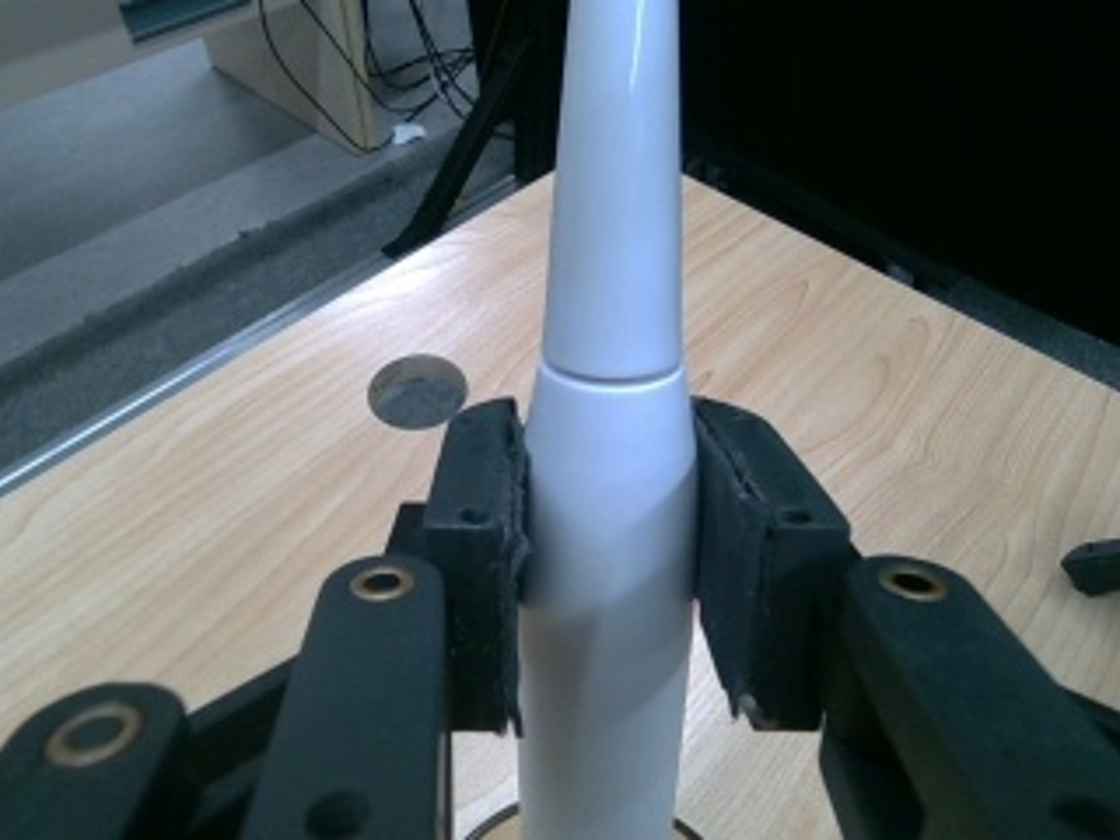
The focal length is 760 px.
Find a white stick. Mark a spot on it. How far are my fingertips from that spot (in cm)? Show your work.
Where the fingertips would meet: pixel (590, 470), depth ≈ 11.4 cm
White stick: pixel (610, 432), depth ≈ 8.8 cm
Forward = object depth - fingertip depth = 8.8 - 11.4 = -2.6 cm
Right of the fingertips ≈ 0.0 cm
Down from the fingertips ≈ -0.6 cm
Total distance = sqrt(forward^2 + right^2 + down^2) = sqrt((-2.6)^2 + 0.0^2 + (-0.6)^2) = 2.7 cm
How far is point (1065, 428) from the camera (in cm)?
36.8
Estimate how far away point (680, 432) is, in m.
0.092
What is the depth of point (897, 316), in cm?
41.8
